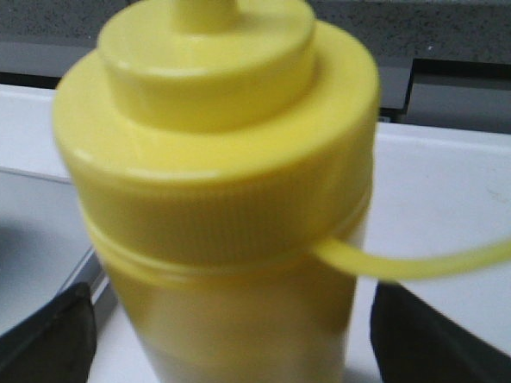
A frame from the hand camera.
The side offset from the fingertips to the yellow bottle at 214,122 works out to 0.5 cm to the left.
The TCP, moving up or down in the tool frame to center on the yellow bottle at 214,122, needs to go 5.8 cm up.
